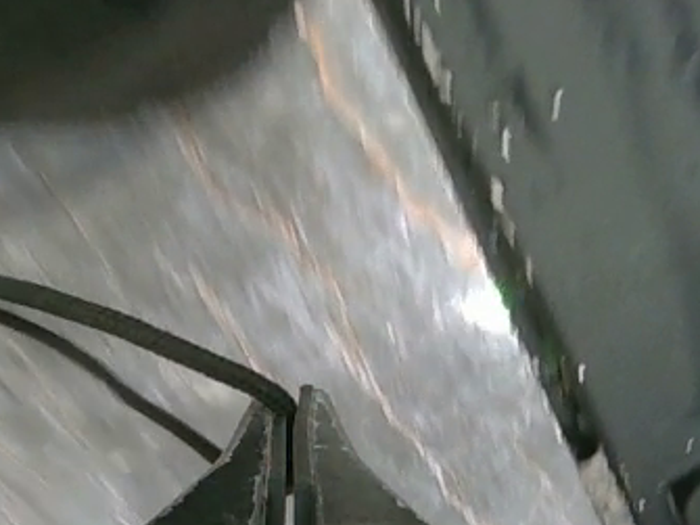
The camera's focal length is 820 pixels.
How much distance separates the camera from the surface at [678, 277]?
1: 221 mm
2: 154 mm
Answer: 1
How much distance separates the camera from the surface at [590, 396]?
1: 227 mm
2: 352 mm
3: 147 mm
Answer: 1
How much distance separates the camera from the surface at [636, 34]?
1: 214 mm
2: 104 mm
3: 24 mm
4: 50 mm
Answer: 1
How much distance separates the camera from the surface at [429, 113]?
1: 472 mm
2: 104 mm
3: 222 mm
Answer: 3
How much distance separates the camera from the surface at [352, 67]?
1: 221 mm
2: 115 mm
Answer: 1
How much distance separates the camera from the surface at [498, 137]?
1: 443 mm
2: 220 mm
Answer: 2
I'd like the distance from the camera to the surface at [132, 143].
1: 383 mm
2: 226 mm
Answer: 2
